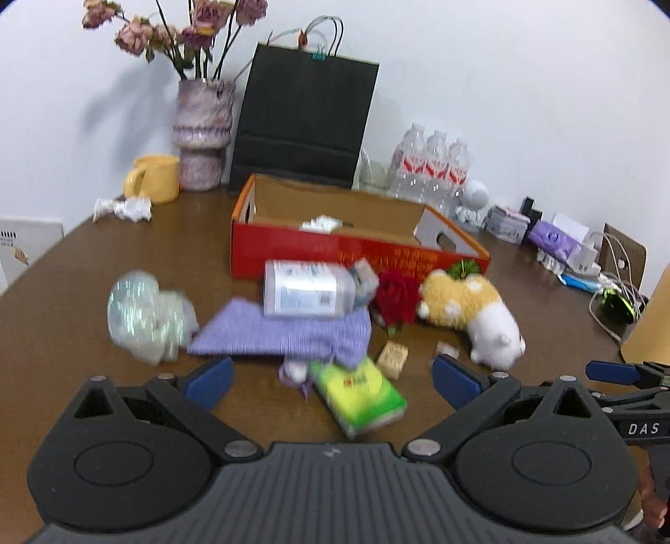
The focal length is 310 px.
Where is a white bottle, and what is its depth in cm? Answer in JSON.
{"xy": [307, 288], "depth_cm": 28.5}
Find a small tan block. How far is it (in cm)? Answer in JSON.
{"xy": [392, 358], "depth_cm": 27.3}
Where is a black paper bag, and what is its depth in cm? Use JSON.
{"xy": [302, 125], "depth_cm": 57.5}
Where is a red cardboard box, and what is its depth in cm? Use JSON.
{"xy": [335, 255], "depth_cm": 34.9}
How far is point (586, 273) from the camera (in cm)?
73.1
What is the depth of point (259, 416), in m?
0.21
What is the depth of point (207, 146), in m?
0.56
